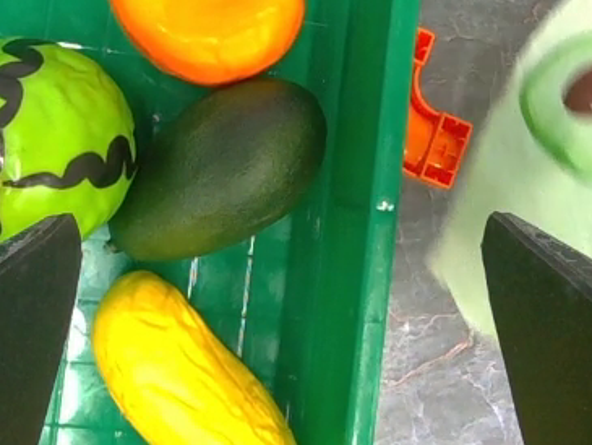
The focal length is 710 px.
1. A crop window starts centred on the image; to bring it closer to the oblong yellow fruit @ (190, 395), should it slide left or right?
left
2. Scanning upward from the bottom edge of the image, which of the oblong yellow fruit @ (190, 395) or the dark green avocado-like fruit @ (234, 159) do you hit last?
the dark green avocado-like fruit
